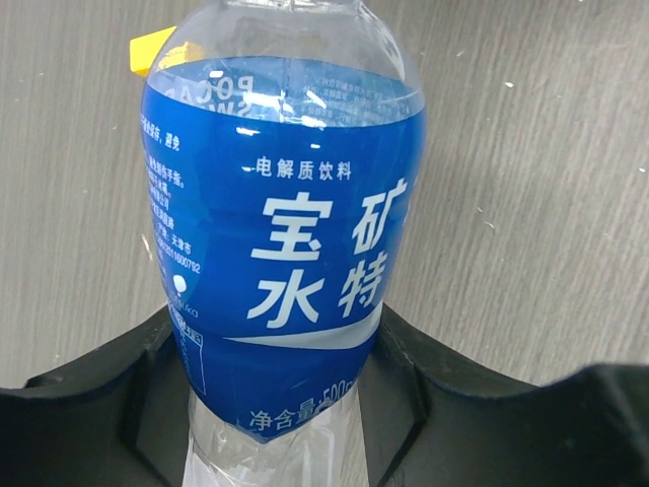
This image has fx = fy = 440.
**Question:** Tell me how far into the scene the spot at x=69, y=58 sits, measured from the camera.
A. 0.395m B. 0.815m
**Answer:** A

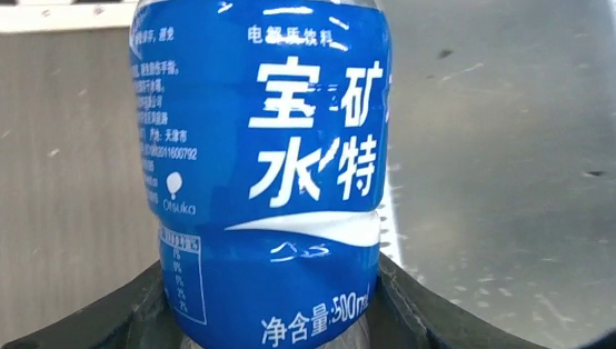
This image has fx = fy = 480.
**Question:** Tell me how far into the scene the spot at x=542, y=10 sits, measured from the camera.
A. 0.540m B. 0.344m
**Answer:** A

